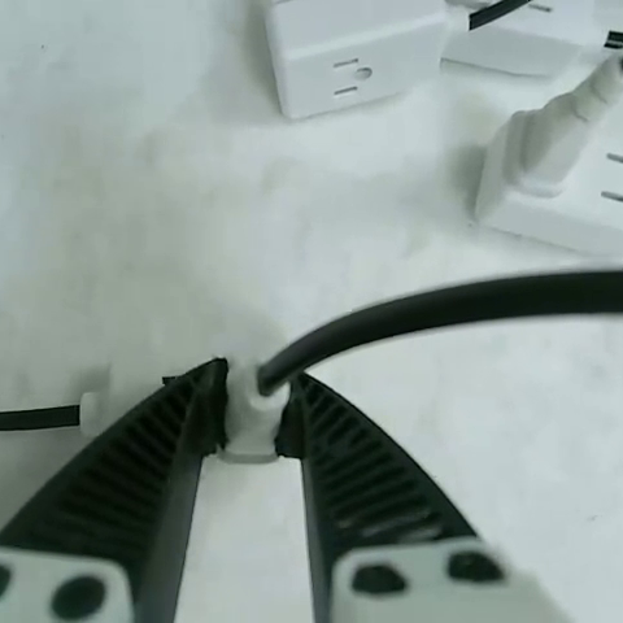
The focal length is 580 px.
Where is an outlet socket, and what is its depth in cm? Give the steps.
Pixel: (353, 52)
Edge pixels: (271, 59), (439, 59)
Size in the image = 439 - 271 = 168 px
Actual size ≈ 5.0 cm
Depth = focal length × actual size / size in the image = 580 × 5.0 / 168 = 17.3 cm
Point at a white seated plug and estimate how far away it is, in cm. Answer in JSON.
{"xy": [541, 138], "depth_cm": 15.0}
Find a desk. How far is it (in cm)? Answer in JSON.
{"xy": [11, 195], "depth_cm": 17.6}
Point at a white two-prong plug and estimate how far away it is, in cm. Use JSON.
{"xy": [249, 438], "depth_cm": 13.0}
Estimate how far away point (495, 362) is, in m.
0.168
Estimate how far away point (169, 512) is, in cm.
9.5
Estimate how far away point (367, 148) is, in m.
0.184
